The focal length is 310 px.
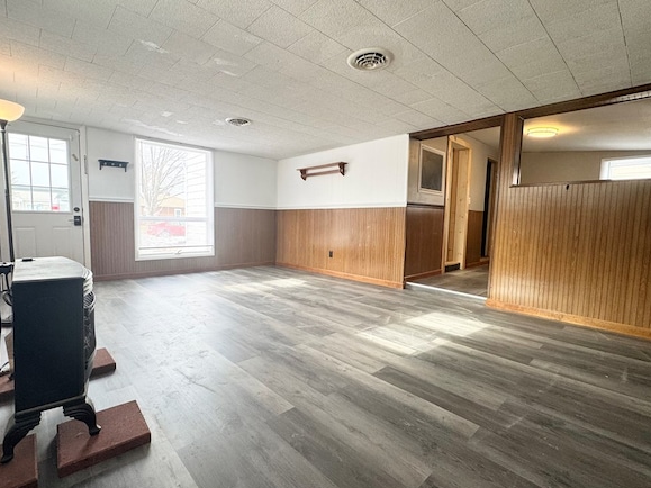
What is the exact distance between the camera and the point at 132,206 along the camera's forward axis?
5.11 meters

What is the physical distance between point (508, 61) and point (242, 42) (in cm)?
216

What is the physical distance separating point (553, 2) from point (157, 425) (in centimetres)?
329

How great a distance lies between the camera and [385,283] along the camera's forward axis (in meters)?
5.16

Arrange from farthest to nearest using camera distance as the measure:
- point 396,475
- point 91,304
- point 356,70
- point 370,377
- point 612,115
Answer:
point 612,115 > point 356,70 > point 370,377 > point 91,304 > point 396,475

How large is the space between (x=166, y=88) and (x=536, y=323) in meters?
4.69

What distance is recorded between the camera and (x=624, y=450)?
149cm

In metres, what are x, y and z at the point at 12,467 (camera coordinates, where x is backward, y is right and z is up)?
(-1.16, -1.25, -0.89)

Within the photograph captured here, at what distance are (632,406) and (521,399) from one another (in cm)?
63

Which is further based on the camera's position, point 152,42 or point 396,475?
point 152,42

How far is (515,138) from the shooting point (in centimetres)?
381

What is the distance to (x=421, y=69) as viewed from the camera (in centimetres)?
276

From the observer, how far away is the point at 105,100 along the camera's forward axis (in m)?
3.57

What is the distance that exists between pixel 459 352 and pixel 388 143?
12.0 feet

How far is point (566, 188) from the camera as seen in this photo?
3486 millimetres

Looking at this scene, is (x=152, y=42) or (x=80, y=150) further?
(x=80, y=150)

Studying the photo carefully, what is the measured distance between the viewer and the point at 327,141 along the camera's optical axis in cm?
536

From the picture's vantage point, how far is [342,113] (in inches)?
154

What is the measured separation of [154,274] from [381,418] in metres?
5.08

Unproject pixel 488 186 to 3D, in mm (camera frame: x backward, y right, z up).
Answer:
(-7287, 3756, 1333)

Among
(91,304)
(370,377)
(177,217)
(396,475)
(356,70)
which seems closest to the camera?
(396,475)

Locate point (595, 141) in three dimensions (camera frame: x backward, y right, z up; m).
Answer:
(-5.45, 4.59, 1.75)

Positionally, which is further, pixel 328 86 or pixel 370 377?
pixel 328 86
